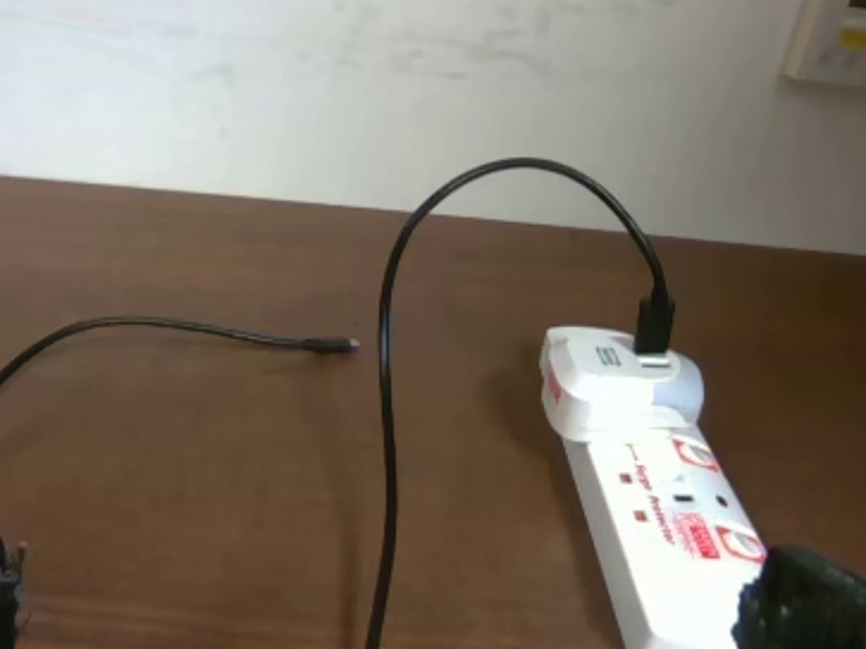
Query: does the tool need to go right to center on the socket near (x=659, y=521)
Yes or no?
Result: Yes.
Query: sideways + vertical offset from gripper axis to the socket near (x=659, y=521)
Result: To center the socket near (x=659, y=521) on the tool axis, the gripper moves 4.3 in to the right and 5.7 in down.
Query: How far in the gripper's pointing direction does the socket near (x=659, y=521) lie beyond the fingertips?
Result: Measured along the approach axis, the fingertips are short of the socket near (x=659, y=521) by 7.0 in.
